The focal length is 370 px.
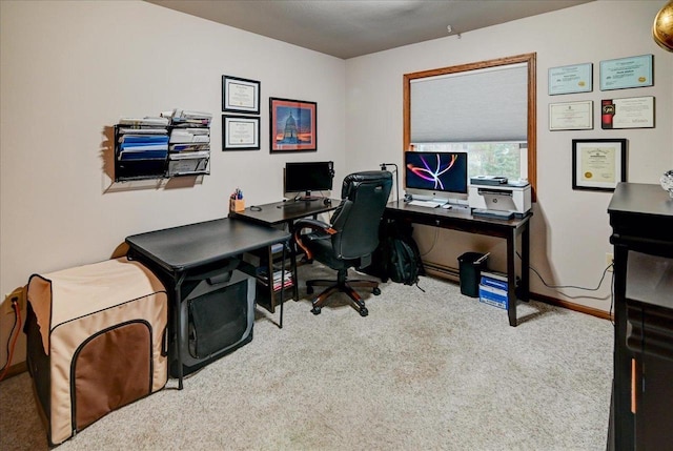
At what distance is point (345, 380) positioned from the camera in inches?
84.5

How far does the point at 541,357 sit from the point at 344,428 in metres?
1.35

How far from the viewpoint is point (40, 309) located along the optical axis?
188 centimetres

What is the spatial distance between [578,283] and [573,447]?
1623mm

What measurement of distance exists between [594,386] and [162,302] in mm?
2405

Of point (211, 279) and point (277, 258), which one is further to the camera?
point (277, 258)

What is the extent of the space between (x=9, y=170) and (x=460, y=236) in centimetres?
339

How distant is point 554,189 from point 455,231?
3.08 ft

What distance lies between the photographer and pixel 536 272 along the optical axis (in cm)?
313

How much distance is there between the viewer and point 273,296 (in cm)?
297

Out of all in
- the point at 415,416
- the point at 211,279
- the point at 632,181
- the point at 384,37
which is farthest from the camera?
the point at 384,37

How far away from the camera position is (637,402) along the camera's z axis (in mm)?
1027

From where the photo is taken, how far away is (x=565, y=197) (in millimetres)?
2912

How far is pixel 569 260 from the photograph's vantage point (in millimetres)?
2947

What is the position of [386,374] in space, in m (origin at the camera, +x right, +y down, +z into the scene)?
(0.29, 0.87, 2.19)

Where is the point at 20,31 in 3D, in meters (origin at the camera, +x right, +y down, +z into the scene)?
(-1.77, -1.09, 2.09)

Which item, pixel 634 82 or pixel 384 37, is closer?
pixel 634 82

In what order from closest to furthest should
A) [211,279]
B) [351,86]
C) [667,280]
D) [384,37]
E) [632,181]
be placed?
1. [667,280]
2. [211,279]
3. [632,181]
4. [384,37]
5. [351,86]

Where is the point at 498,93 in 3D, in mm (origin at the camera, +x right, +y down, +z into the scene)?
(1377, -1123, 3172)

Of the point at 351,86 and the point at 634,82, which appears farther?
the point at 351,86

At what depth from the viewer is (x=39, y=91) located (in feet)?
7.14

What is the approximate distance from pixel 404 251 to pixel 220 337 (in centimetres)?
186

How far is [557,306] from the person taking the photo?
3.04 metres
